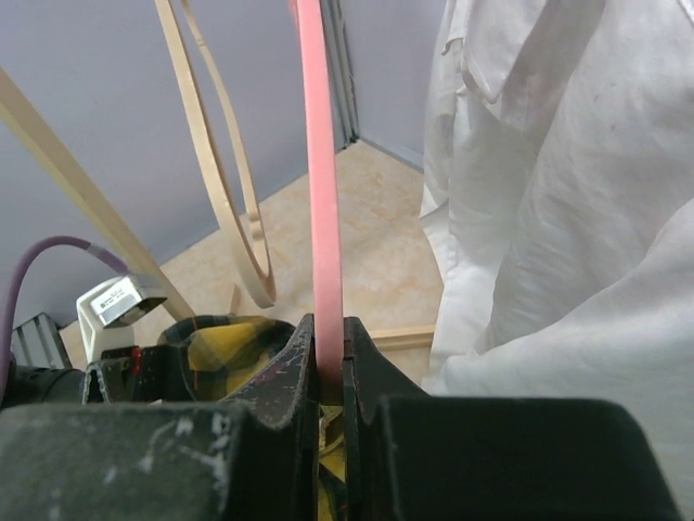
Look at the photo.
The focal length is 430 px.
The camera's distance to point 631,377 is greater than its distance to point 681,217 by 3 centimeters.
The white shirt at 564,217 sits 21 centimeters from the camera.
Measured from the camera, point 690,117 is 14 centimeters away.
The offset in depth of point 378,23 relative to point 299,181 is -14 centimeters.
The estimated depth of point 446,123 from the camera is 48 centimeters.
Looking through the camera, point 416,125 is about 84 centimeters away.
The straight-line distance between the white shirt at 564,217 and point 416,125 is 67 centimeters.
